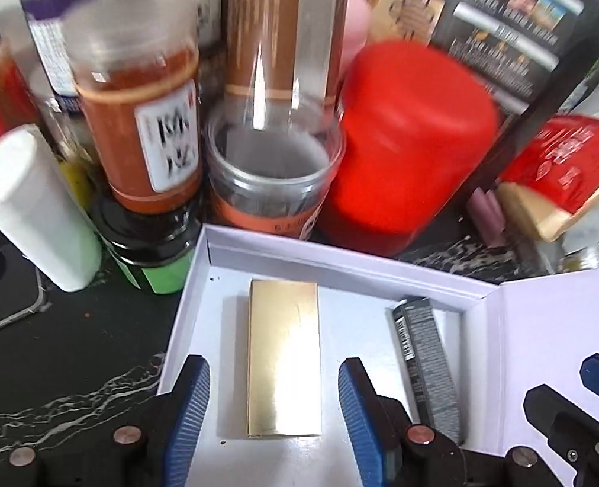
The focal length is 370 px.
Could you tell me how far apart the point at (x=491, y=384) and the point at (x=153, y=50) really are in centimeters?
About 28.0 cm
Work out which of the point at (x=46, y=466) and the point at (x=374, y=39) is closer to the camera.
The point at (x=46, y=466)
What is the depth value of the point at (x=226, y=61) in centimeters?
About 16.0 cm
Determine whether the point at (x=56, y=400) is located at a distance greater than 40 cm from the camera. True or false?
False
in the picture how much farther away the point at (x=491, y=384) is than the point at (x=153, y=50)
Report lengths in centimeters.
About 9.6 cm
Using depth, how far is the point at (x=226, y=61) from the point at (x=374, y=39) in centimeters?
About 14.5 cm
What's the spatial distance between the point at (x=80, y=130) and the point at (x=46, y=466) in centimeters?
About 20.1 cm
